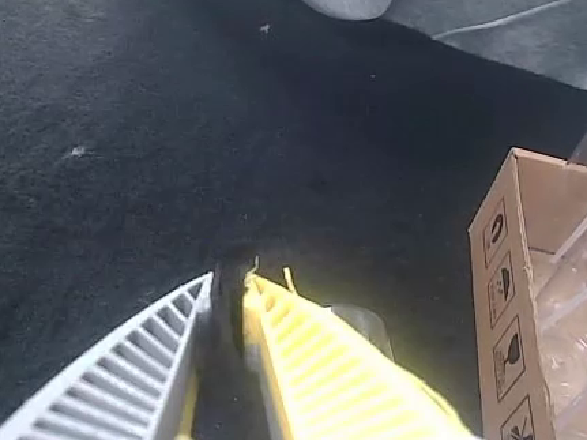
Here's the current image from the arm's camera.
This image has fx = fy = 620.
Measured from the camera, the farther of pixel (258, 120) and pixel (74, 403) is pixel (258, 120).
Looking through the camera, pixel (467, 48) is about 440 millimeters away.
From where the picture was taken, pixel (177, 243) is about 271 millimeters away.
